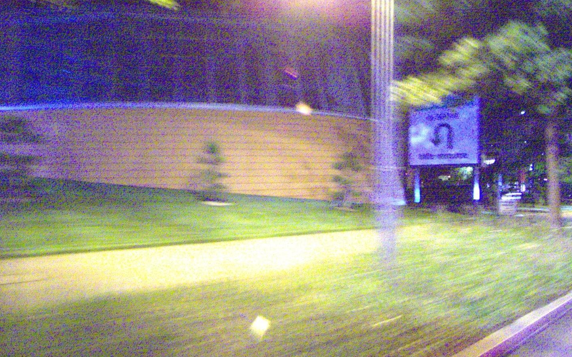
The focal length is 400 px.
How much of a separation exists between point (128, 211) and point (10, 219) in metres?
2.85

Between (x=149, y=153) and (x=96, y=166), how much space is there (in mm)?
2255

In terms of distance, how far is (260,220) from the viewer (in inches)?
468

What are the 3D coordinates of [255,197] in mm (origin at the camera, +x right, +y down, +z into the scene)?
(-1246, 739, 15770)

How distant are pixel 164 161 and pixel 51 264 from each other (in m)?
11.3

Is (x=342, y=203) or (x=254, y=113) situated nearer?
(x=342, y=203)

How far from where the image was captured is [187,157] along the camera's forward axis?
17292 mm

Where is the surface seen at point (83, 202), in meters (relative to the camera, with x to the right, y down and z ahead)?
(-5.83, 0.67, 11.19)

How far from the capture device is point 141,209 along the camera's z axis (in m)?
11.0

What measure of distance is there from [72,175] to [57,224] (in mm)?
8810

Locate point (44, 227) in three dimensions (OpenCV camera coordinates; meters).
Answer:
(-5.20, 1.02, 8.31)

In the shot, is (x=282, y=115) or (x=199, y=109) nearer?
(x=199, y=109)

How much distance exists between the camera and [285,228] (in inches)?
440

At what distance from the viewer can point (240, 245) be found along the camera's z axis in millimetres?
8459

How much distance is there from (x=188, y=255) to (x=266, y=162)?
11.4m

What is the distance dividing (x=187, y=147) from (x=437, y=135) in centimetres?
1367

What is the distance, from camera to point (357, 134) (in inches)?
859

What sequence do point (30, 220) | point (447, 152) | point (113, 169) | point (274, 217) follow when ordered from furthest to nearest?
1. point (447, 152)
2. point (113, 169)
3. point (274, 217)
4. point (30, 220)

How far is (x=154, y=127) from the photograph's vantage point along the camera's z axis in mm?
17272

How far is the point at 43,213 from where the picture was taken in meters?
9.40

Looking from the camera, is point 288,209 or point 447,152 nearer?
point 288,209

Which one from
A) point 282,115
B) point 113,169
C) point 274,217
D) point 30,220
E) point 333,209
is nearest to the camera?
point 30,220

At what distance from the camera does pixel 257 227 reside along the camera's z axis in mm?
10947
